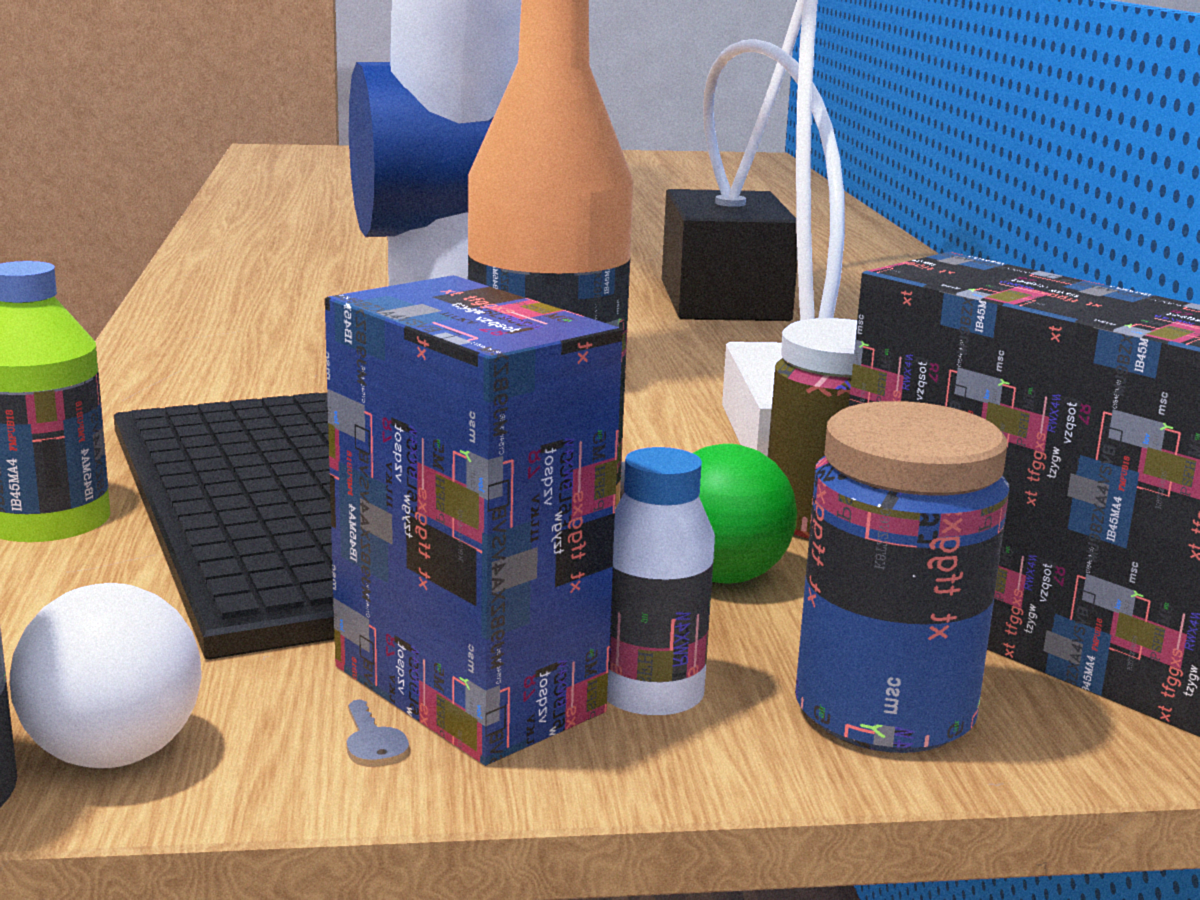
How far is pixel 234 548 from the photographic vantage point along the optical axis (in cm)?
70.0

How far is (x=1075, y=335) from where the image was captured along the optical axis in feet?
1.96

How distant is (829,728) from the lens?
1.901 feet

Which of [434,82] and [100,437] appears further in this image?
[434,82]

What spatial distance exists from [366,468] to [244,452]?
10.27 inches

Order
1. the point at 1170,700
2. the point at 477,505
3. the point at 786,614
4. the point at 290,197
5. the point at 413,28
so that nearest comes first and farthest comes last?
the point at 477,505 → the point at 1170,700 → the point at 786,614 → the point at 413,28 → the point at 290,197

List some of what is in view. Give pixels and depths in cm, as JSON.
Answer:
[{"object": "key", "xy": [374, 739], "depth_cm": 56.7}, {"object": "bottle", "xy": [660, 585], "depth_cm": 57.7}]

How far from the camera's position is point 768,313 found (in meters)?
1.17

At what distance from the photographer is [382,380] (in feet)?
1.81

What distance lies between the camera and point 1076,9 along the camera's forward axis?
3.727 ft

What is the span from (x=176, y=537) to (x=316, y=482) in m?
0.09

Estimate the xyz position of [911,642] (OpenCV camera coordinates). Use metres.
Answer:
(0.116, 0.072, 0.554)

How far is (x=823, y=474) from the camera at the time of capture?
0.56 m

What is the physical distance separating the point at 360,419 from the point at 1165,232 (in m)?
0.66

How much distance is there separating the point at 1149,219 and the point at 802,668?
58.3 centimetres

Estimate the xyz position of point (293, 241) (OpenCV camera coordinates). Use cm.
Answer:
(-28.6, -19.4, 138.6)

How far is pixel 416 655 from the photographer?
0.58 meters

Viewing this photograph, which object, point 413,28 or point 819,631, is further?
point 413,28
